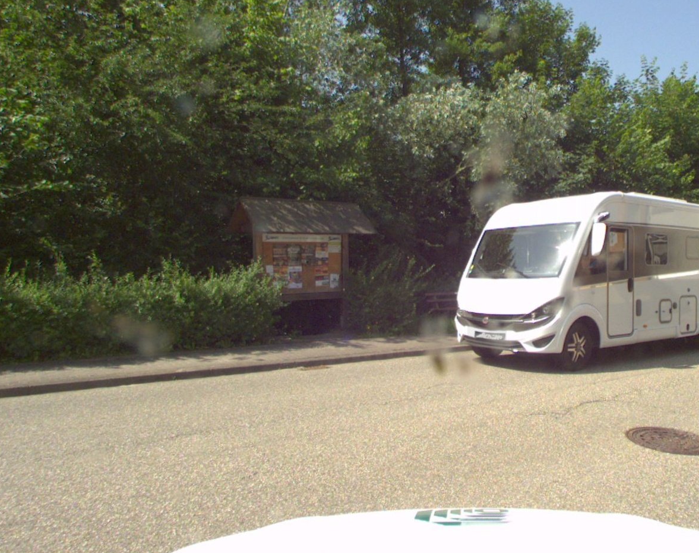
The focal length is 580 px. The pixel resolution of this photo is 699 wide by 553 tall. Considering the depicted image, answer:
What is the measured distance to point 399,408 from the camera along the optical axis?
233 inches

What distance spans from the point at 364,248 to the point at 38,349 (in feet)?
33.7

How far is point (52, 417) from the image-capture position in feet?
20.0

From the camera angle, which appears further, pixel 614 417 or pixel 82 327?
pixel 82 327

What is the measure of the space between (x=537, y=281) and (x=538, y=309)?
1.43 feet

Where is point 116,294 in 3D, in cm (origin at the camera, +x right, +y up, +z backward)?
(-334, -28, -934)

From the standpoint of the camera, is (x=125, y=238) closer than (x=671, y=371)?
No

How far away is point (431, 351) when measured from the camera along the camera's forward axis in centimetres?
1019

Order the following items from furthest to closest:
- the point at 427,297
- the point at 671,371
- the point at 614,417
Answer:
the point at 427,297 → the point at 671,371 → the point at 614,417

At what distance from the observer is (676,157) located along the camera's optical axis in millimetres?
18443

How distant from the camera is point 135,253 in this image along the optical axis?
37.1 ft

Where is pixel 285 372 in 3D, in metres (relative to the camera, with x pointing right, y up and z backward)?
(-0.81, -1.34, -8.36)

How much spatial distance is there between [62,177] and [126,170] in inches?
50.9

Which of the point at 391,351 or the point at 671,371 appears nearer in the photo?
the point at 671,371

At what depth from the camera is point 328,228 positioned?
11490mm

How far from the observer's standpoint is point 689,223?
9.42m

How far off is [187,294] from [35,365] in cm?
213

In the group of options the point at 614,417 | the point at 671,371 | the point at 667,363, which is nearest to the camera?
the point at 614,417

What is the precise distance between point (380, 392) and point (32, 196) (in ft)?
25.4

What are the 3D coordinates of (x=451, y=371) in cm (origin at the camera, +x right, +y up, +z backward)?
(149, -134, -804)

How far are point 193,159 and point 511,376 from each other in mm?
7502

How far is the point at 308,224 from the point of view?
11.4 m

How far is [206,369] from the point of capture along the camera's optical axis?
8.29 meters
